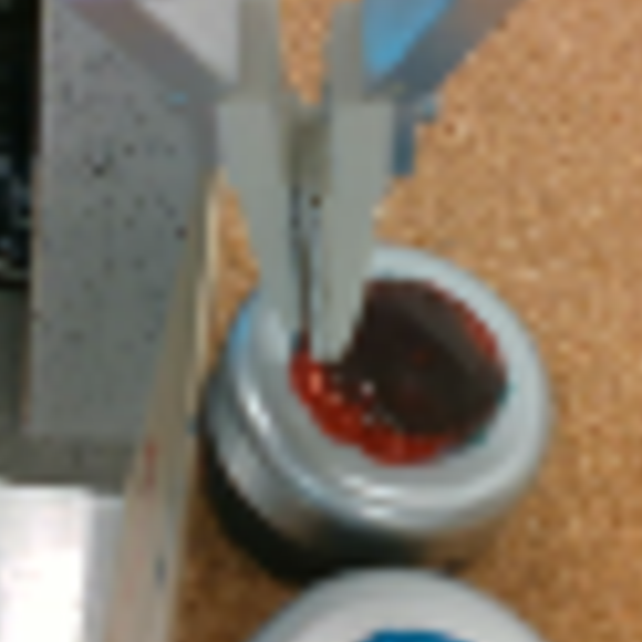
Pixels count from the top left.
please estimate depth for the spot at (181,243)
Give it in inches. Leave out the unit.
54.5
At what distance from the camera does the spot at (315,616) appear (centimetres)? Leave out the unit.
17.9
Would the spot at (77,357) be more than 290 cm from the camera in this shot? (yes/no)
No.
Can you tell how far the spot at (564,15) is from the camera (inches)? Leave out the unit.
14.4
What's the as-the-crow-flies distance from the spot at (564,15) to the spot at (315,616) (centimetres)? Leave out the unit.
25.6
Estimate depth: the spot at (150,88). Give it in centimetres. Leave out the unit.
117.7
